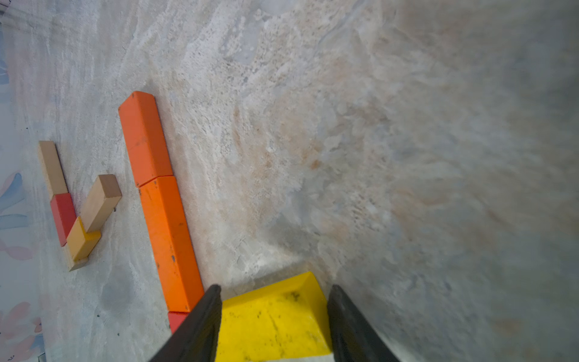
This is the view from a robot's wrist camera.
What is the depth value of the yellow block at (274, 321)? ~10.1 centimeters
The gripper must shift which way to line up with the redder orange bar at (149, 160), left or right? left
How far do you have to raise or lower the gripper, in its own frame, to point straight at the yellow block at (274, 321)? down: 1.5 centimeters
